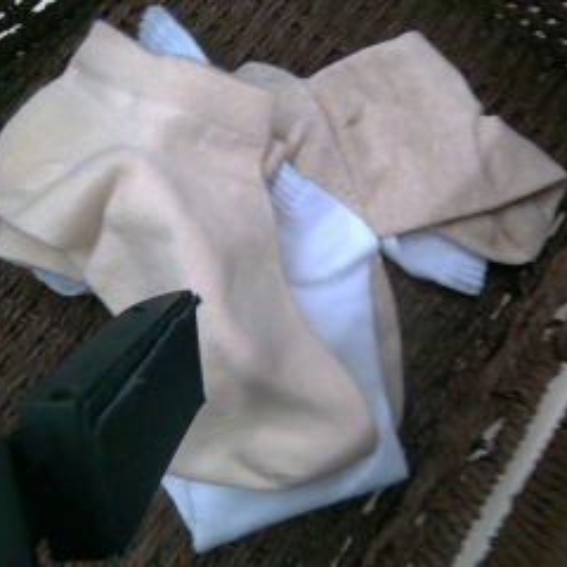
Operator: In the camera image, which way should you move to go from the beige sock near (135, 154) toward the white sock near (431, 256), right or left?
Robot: right
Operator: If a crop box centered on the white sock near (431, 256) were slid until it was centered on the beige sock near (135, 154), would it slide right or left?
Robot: left
